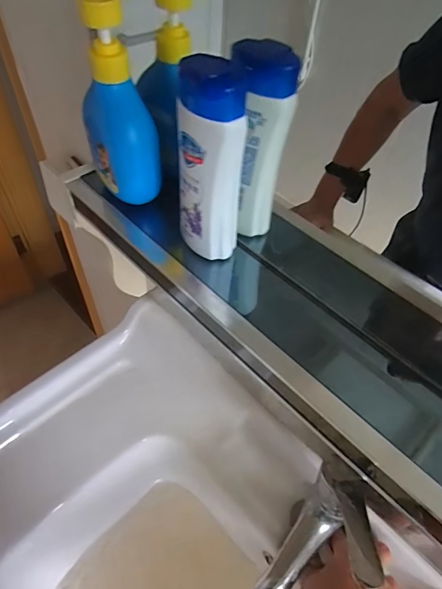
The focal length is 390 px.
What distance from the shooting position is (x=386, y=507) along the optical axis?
0.49 meters

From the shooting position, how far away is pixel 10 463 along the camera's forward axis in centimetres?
55.7

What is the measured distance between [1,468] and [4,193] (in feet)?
3.83

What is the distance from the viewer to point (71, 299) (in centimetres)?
168.0

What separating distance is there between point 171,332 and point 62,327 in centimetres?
121.5

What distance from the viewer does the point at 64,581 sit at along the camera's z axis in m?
0.54

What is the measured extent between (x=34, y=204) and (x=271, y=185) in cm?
137.0

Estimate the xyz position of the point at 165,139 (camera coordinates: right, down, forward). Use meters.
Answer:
(-0.055, -0.154, 0.391)

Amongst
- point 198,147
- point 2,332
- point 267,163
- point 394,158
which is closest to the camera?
point 198,147

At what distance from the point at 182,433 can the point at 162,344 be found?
0.475 feet

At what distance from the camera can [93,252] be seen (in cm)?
152.1

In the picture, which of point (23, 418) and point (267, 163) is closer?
point (267, 163)

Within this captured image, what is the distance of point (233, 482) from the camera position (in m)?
0.57

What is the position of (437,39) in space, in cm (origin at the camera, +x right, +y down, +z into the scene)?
(34.6, -40.8, 63.1)

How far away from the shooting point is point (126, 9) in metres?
0.32

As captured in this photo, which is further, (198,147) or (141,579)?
(141,579)

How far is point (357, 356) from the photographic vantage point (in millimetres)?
1518

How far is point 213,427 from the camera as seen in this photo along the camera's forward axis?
0.58 m

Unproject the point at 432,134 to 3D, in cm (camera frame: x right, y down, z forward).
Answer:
(37.8, -28.5, 70.3)

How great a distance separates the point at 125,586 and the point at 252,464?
0.25m

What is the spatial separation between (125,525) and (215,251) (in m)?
0.49

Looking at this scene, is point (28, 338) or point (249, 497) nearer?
point (249, 497)

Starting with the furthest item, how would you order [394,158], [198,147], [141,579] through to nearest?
[394,158], [141,579], [198,147]
